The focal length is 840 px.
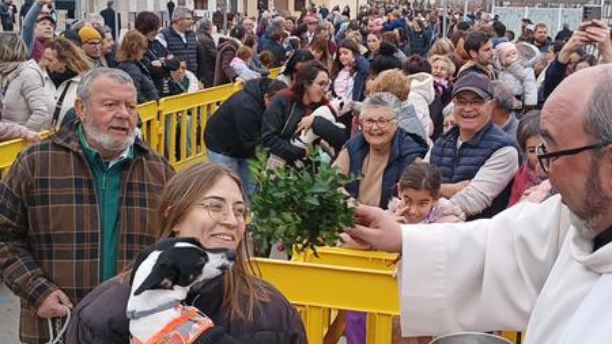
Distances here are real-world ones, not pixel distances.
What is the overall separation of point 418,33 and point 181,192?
24.4m

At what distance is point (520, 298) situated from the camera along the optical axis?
276 cm

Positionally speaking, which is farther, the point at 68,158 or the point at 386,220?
the point at 68,158

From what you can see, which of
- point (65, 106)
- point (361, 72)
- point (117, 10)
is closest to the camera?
point (65, 106)

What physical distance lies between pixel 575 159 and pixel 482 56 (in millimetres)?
8702

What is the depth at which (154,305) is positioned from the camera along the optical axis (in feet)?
6.91

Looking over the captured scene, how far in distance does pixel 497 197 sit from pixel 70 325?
3.29m

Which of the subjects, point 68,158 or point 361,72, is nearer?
point 68,158

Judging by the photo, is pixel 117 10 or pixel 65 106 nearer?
pixel 65 106

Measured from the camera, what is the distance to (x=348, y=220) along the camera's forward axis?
296 centimetres

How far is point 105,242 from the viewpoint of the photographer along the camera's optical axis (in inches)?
147

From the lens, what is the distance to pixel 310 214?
9.72ft

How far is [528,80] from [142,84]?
4.73 m

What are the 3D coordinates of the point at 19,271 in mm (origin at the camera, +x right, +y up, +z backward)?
(-1218, -425, -3624)

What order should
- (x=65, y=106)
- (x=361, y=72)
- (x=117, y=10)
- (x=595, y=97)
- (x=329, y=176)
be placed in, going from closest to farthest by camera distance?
(x=595, y=97) → (x=329, y=176) → (x=65, y=106) → (x=361, y=72) → (x=117, y=10)

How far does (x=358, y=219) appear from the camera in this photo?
10.0ft

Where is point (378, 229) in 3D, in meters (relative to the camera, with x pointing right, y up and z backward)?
(0.26, -0.21, -3.00)

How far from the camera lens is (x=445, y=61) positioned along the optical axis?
9675mm

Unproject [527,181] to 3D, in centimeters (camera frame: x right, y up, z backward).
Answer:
(135, -6, -508)

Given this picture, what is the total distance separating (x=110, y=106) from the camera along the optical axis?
144 inches

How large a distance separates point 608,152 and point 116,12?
14.5 m

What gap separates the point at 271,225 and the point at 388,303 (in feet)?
3.19

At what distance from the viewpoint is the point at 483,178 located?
5.15 meters
